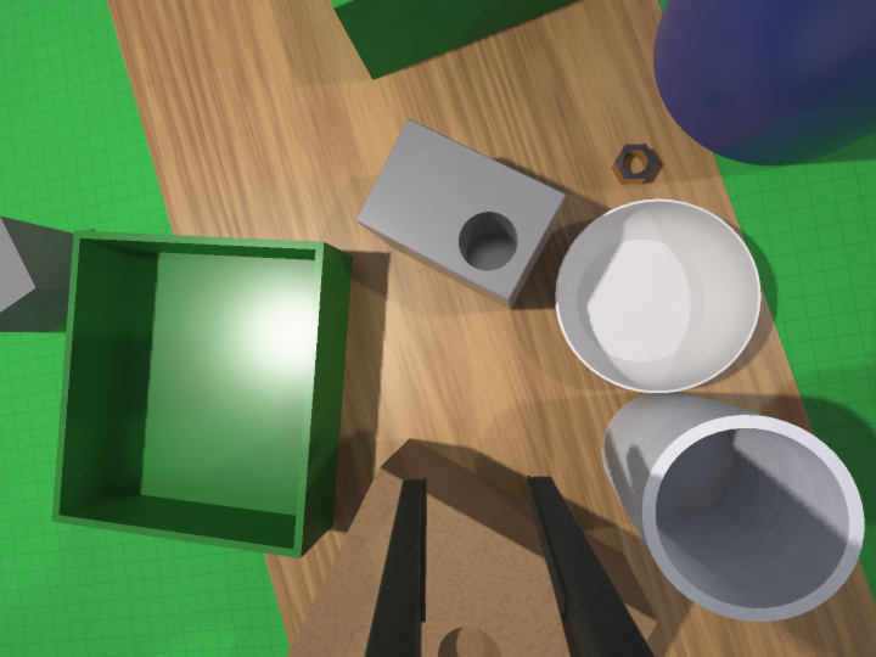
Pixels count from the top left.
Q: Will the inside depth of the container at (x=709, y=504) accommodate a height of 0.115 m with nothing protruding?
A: Nope.
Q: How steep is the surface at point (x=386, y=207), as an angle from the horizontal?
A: Around 0°.
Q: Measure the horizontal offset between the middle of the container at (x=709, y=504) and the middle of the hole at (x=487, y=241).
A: Around 0.120 m.
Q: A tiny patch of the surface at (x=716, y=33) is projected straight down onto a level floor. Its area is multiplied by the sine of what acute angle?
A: Around 2°.
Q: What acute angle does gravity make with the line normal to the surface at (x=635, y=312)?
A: Around 0°.
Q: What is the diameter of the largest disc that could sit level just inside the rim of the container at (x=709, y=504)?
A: Around 0.054 m.
